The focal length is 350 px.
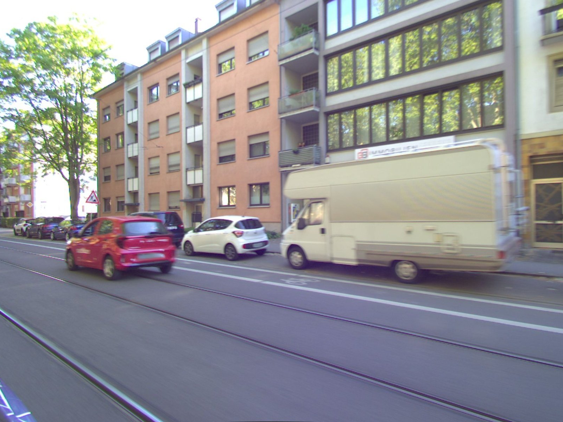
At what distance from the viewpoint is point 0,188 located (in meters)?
60.6

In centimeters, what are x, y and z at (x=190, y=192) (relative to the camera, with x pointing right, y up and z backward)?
(-659, 129, -2525)

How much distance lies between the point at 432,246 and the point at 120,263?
21.9ft

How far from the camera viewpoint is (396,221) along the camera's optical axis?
26.1ft

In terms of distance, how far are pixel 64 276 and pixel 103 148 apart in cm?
2944

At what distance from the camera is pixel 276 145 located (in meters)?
19.8

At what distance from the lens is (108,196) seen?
3335 cm

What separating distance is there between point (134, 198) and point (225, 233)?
22084mm

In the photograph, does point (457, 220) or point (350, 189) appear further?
point (350, 189)

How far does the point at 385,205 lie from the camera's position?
26.9 feet

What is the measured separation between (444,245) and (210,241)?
312 inches

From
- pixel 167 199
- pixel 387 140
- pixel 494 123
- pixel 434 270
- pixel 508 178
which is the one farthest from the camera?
pixel 167 199

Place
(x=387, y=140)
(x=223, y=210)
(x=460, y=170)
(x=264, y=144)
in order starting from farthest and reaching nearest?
(x=223, y=210), (x=264, y=144), (x=387, y=140), (x=460, y=170)

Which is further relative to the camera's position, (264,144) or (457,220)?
(264,144)

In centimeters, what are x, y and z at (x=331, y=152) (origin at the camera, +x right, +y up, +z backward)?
(249, 289, -1772)

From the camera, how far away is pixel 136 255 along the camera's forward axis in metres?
7.42

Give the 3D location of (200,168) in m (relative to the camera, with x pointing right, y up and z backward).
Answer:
(-5.52, 2.79, -23.76)

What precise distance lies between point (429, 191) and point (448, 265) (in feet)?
5.04

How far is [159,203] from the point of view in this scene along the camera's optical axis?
27.7 metres

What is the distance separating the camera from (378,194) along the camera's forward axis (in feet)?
27.1

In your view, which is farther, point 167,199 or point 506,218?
point 167,199

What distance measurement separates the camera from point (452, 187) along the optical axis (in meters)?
7.16

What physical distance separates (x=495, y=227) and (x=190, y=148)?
22.0m
